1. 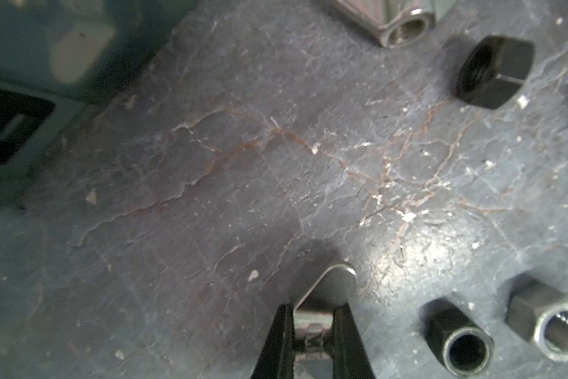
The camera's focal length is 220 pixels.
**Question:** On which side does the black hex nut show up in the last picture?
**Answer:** right

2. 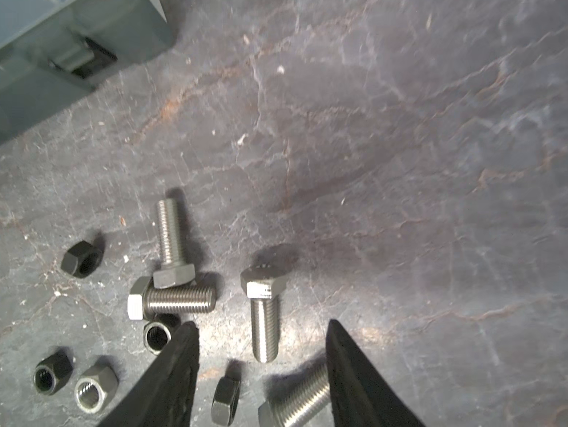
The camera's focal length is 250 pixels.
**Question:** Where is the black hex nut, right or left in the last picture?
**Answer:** left

